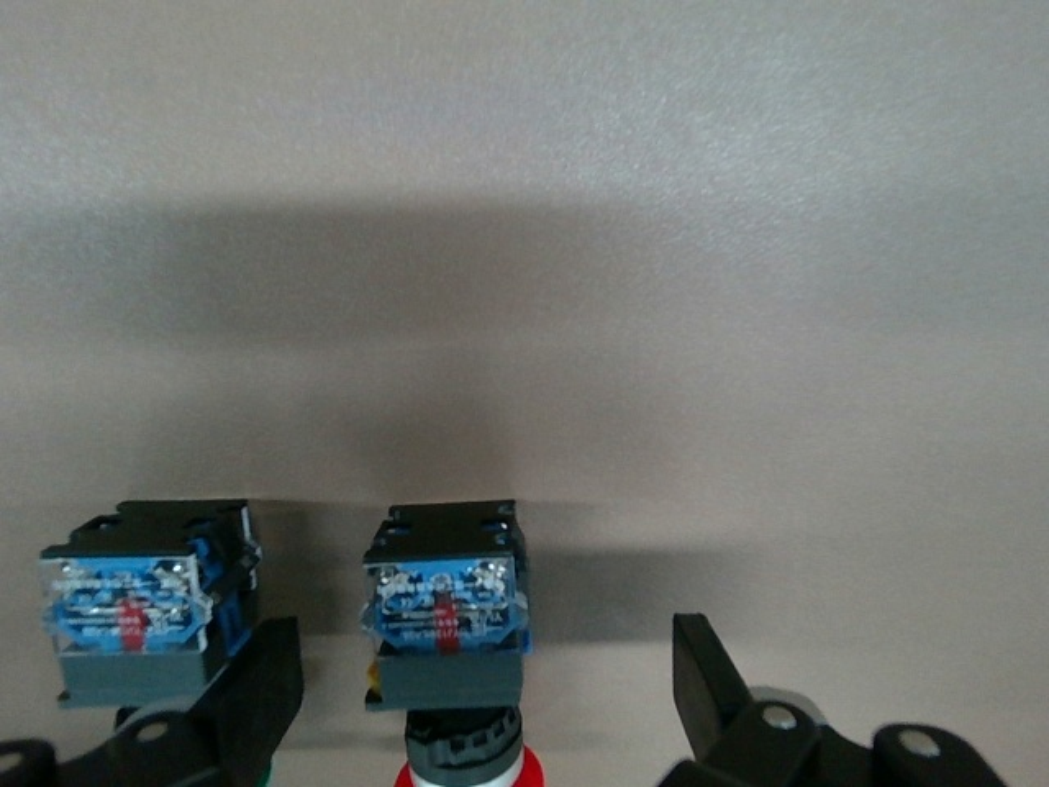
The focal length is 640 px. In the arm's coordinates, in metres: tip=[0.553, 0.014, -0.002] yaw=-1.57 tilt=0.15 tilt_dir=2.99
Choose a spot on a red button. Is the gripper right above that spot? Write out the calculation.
Red button: pixel (445, 607)
Where the gripper would land: (486, 627)
Offset right in the picture ≈ -0.008 m
Offset up in the picture ≈ 0.018 m
Picture right, in the arm's axes = (cos(yaw), sin(yaw)) = (cos(-1.57), sin(-1.57)) = (0.001, -1.000)
Picture up, in the arm's axes = (-sin(yaw), cos(yaw)) = (1.000, 0.001)
Move = offset right × picture right + offset up × picture up = -0.008 × (0.001, -1.000) + 0.018 × (1.000, 0.001) = (0.018, 0.008) m
Target = tip + move = (0.553, 0.014) + (0.018, 0.008) = (0.571, 0.022) m
Distance to move = √(0.018² + 0.008²) = 0.01970 m
Lined up (within 0.02 m)? 0.01970 < 0.02, so yes
